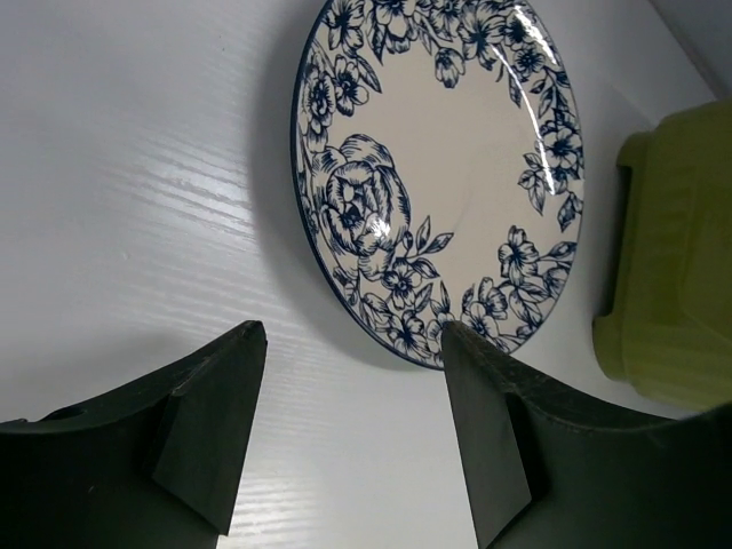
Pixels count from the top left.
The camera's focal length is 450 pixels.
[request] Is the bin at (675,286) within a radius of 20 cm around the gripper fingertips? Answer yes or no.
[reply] No
